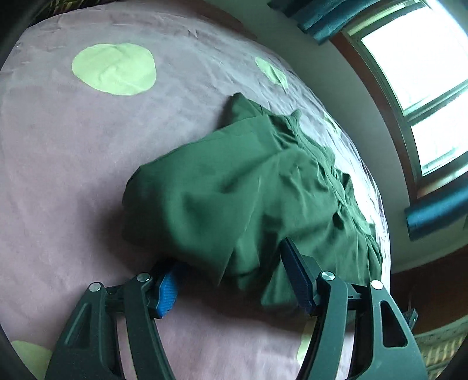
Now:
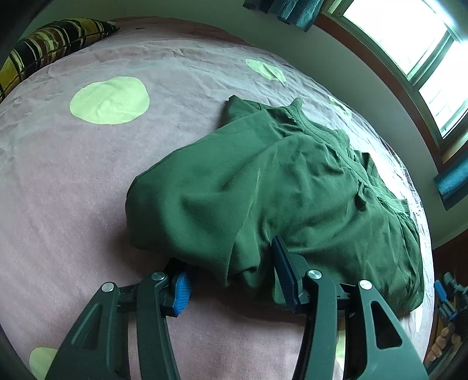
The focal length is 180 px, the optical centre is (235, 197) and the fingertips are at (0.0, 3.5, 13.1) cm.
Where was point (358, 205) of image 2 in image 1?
[336, 223]
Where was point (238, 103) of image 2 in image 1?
[243, 102]
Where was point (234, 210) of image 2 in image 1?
[237, 214]
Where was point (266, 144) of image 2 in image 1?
[267, 152]
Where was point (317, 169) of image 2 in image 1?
[309, 184]
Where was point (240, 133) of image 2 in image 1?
[244, 135]
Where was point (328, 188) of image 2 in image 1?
[315, 203]
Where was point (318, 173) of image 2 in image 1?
[309, 188]
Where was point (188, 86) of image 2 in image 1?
[196, 71]
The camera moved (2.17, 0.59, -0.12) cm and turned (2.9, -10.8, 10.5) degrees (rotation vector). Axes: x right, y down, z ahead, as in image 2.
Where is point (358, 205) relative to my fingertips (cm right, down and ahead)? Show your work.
Same point in image 1: (336, 223)
Lens distortion: too large to triangulate
Depth ≈ 14.5 cm
Right of the camera ≈ 12.0 cm
Down from the camera ≈ 0.8 cm
Offset = (right, down, depth) - fingertips = (12.0, 0.8, 14.5) - (0.0, 3.5, 13.1) = (12.0, -2.7, 1.4) cm
Between the fingers? no
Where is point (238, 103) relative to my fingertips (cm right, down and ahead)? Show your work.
Same point in image 1: (243, 102)
Lens distortion: too large to triangulate
Depth ≈ 19.9 cm
Right of the camera ≈ 0.5 cm
Down from the camera ≈ -11.6 cm
Offset = (right, down, depth) - fingertips = (0.5, -11.6, 19.9) - (0.0, 3.5, 13.1) = (0.5, -15.1, 6.8) cm
Between the fingers? no
